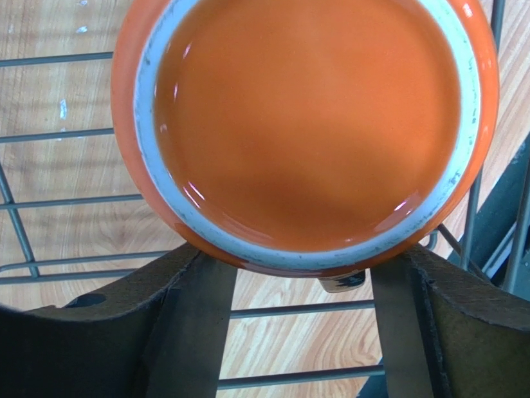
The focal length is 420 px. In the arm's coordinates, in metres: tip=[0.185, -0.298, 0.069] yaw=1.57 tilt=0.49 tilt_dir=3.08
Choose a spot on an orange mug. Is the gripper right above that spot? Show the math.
Orange mug: pixel (304, 65)
Going straight down, the gripper lands at: (301, 161)
Error right in the image ≈ -0.002 m
Error up in the image ≈ 0.063 m
Image right, in the arm's axes = (cos(yaw), sin(yaw)) = (cos(1.57), sin(1.57)) = (0.001, 1.000)
Image up, in the arm's axes = (-sin(yaw), cos(yaw)) = (-1.000, 0.001)
Move = error right × image right + error up × image up = -0.002 × (0.001, 1.000) + 0.063 × (-1.000, 0.001) = (-0.063, -0.002) m
Goal = tip + move = (0.185, -0.298) + (-0.063, -0.002) = (0.122, -0.300) m
Distance to move = √((-0.063)² + (-0.002)²) = 0.063 m
Lined up (within 0.02 m)? 0.063 ≥ 0.02, so no
